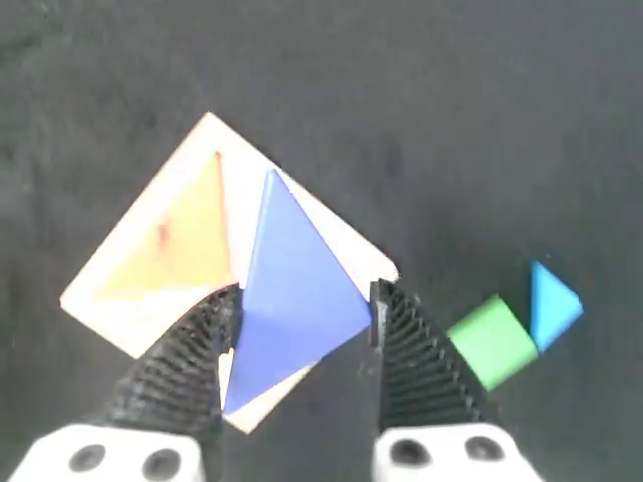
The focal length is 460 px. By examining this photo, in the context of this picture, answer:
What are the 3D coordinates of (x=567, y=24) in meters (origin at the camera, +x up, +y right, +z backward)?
(0.105, 0.125, -0.228)

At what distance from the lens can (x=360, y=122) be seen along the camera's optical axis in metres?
0.229

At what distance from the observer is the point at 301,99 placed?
8.84 inches

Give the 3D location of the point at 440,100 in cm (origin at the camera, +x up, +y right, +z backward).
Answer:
(6.7, 6.3, -23.0)

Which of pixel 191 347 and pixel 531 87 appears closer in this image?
pixel 191 347

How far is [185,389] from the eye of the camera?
3.53 inches

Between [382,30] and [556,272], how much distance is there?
0.160 metres

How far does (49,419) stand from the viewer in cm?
24.5

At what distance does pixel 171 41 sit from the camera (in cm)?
21.4

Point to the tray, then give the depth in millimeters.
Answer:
[233, 215], 231 millimeters

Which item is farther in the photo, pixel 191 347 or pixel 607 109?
pixel 607 109

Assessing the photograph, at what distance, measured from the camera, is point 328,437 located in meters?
0.262

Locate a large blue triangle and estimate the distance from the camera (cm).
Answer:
[292,286], 12.8 cm

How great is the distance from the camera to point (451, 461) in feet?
0.236

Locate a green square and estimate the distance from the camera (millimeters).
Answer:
(492, 342), 250 millimeters

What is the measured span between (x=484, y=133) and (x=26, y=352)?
0.860 ft

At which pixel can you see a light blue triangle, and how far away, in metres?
(553, 304), 0.248 metres

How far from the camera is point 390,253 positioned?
0.243 m

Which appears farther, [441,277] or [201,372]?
[441,277]

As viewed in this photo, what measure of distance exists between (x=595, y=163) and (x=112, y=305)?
0.865 feet

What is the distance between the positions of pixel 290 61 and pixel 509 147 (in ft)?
0.395
